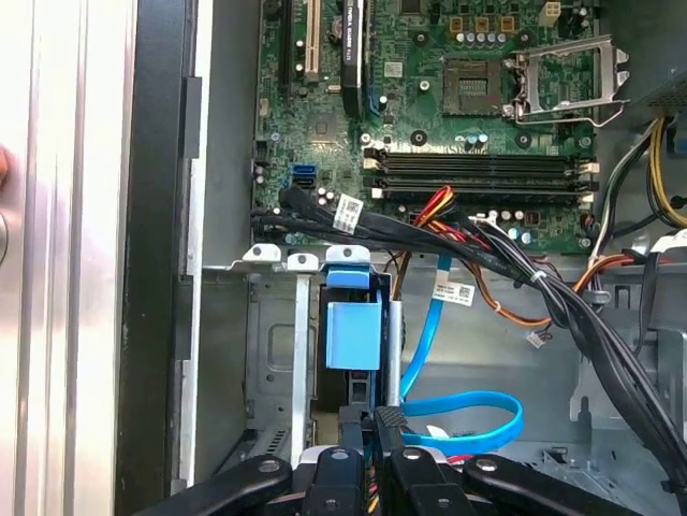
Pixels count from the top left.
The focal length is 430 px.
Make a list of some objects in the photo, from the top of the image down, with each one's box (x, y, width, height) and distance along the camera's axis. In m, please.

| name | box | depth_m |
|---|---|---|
| green motherboard | [253, 0, 342, 254] | 0.311 |
| metal CPU socket bracket | [503, 35, 127, 92] | 0.303 |
| yellow wire | [649, 118, 38, 109] | 0.279 |
| black cable bundle | [252, 187, 435, 329] | 0.194 |
| blue flat cable | [400, 256, 125, 200] | 0.171 |
| blue plastic latch | [326, 266, 44, 24] | 0.165 |
| blue plastic latch | [326, 292, 56, 79] | 0.163 |

